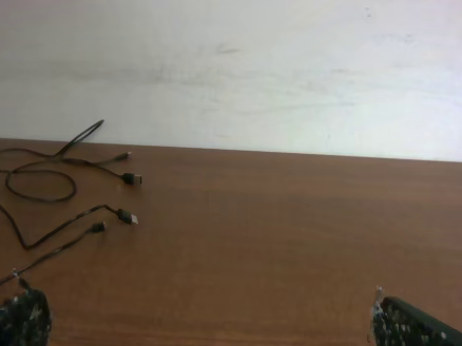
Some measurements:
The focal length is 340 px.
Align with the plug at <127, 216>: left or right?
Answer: Left, I think.
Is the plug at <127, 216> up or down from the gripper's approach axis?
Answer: It's down in the gripper's frame.
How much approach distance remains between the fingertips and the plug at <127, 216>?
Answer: 0.291 m in the pointing direction.
